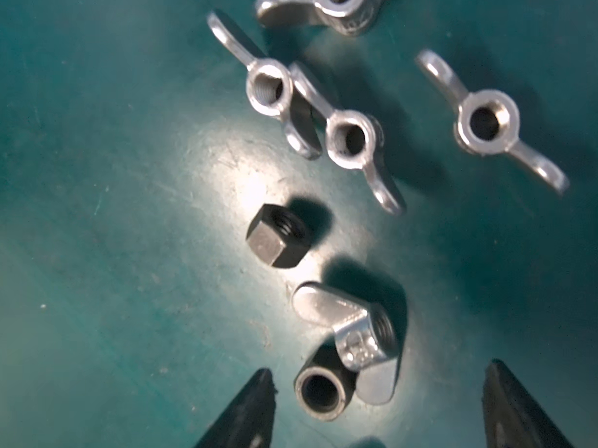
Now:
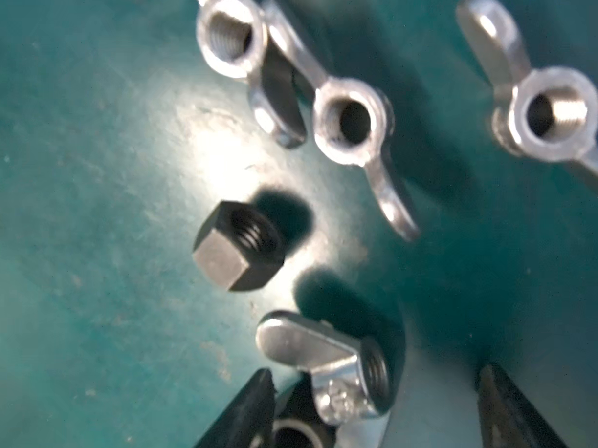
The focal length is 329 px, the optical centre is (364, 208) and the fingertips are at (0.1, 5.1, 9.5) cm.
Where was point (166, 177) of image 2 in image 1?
[221, 192]
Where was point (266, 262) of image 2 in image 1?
[298, 244]
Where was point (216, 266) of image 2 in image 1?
[263, 248]
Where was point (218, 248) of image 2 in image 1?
[264, 235]
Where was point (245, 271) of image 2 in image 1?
[283, 250]
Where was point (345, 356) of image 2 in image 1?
[360, 313]
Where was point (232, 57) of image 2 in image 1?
[269, 102]
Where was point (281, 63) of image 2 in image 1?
[303, 103]
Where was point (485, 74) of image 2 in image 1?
[445, 99]
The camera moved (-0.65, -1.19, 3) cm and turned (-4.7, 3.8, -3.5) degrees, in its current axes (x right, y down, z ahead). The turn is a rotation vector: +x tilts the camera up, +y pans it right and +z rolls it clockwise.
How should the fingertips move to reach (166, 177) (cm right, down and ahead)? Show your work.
Same point in image 1: (221, 192)
Lens distortion: small
With the camera's turn undone = (221, 192) rotated by (4.7, -3.8, 3.5) degrees = (195, 154)
Shift in x = 195 - 166 = 29 px
Pixels from centre = 195 - 364 = -169 px
Depth = (focal length × move right - pixels from centre × move ahead) / shift = (329 × (-0.65) - (-169) × 3) / 29 = (-213.85 - (-507)) / 29 = 293.15 / 29 = 10.1 cm
Right of the camera = (x - centre x) × depth / focal length = (166 - 364) × 10.1 / 329 = -6.1 cm
Down from the camera = (y - centre y) × depth / focal length = (177 - 208) × 10.1 / 329 = -1.0 cm
Offset = (right, down, depth) - fingertips = (-6.1, -1.0, 10.1) - (0.1, 5.1, 9.5) = (-6.2, -6.1, 0.6) cm
Between the fingers? no
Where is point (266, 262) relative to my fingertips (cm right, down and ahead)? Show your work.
Same point in image 1: (298, 244)
Lens distortion: small
With the camera's turn undone = (298, 244) rotated by (4.7, -3.8, 3.5) degrees = (274, 212)
Shift in y = 212 - 262 = -50 px
Pixels from centre = 212 - 208 = 4 px
Depth = (focal length × move down - pixels from centre × move ahead) / shift = (329 × (-1.19) - 4 × 3) / (-50) = (-391.51 - 12) / (-50) = -403.51 / (-50) = 8.1 cm
Right of the camera = (x - centre x) × depth / focal length = (266 - 364) × 8.1 / 329 = -2.4 cm
Down from the camera = (y - centre y) × depth / focal length = (262 - 208) × 8.1 / 329 = 1.3 cm
Offset = (right, down, depth) - fingertips = (-2.4, 1.3, 8.1) - (0.1, 5.1, 9.5) = (-2.5, -3.8, -1.4) cm
Between the fingers? no
